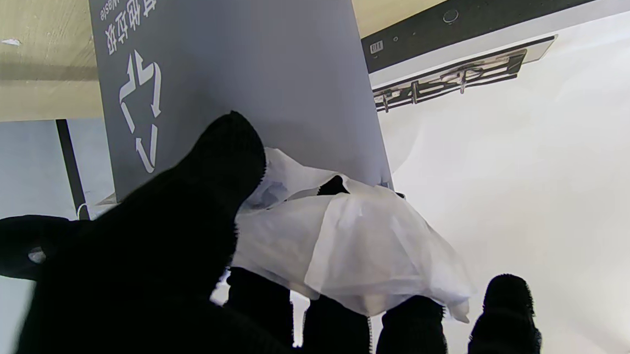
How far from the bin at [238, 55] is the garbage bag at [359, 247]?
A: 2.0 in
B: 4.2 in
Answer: B: 4.2 in
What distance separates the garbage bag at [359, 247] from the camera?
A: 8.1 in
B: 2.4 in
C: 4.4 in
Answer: C: 4.4 in
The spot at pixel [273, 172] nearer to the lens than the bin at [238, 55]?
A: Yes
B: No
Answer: A: Yes
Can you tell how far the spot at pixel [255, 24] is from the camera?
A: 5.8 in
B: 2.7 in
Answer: A: 5.8 in
